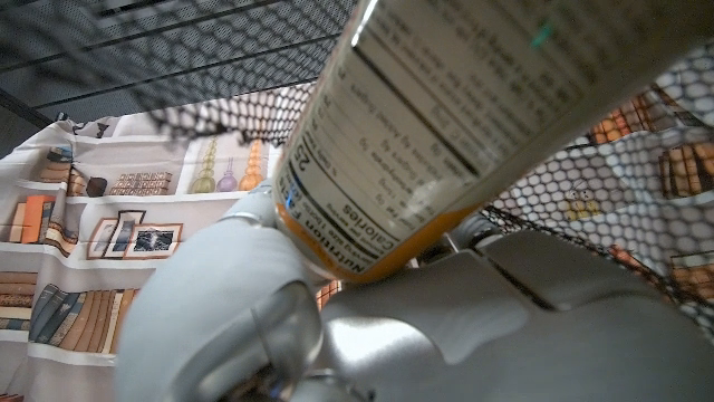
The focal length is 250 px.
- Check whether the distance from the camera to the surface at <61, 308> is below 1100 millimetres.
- yes
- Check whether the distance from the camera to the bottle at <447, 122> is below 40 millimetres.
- no
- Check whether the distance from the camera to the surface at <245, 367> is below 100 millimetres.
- yes
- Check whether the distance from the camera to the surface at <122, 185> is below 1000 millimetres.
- yes
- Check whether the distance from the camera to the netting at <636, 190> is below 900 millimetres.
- yes
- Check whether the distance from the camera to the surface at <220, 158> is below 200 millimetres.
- no
